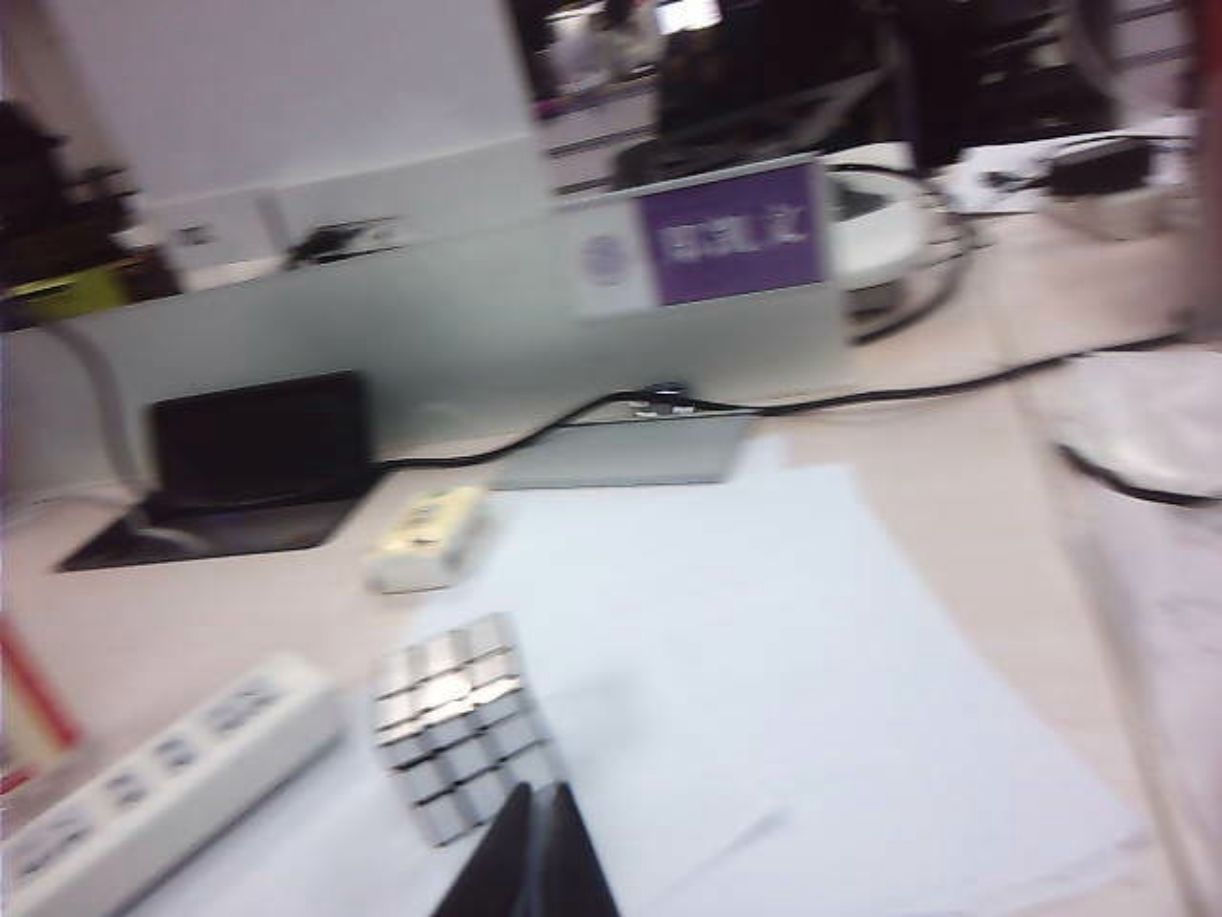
Q1. Give me the longest visible dimension of the small cream block. Roughly is fine.
A1. 86 mm.

Q2. Of the small cream block and the strip, which sits deeper in the scene?
A2. The small cream block.

